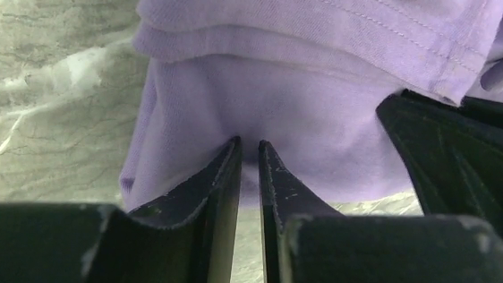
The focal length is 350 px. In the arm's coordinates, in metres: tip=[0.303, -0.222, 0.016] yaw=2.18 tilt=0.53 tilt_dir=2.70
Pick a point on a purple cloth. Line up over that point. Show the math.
Purple cloth: pixel (294, 5)
Where the gripper would land: (248, 147)
Error right in the picture: about 0.011 m
Error up in the picture: about 0.064 m
Picture right, in the arm's axes = (cos(yaw), sin(yaw)) = (cos(2.18), sin(2.18)) = (-0.572, 0.820)
Picture up, in the arm's axes = (-sin(yaw), cos(yaw)) = (-0.820, -0.572)
Move = error right * picture right + error up * picture up = 0.011 * (-0.572, 0.820) + 0.064 * (-0.820, -0.572) = (-0.059, -0.028) m
Target = tip + move = (0.303, -0.222) + (-0.059, -0.028) = (0.244, -0.250) m
Distance to move = sqrt((-0.059)^2 + (-0.028)^2) = 0.065 m
Already lined up (within 0.02 m)? 0.065 >= 0.02, so no
